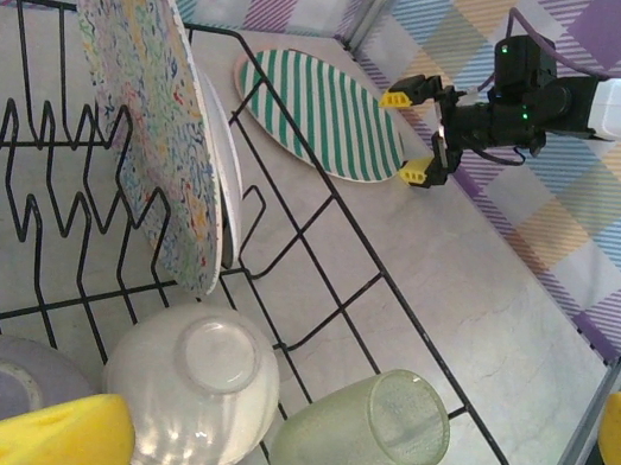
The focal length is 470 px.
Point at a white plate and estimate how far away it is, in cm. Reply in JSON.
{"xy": [229, 170], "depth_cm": 28.8}
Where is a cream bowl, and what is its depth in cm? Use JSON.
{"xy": [192, 369], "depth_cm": 26.4}
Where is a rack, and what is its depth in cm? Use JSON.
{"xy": [39, 230], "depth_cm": 29.7}
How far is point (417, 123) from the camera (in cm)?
87.1
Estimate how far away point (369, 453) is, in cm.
24.9
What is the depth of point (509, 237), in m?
0.812
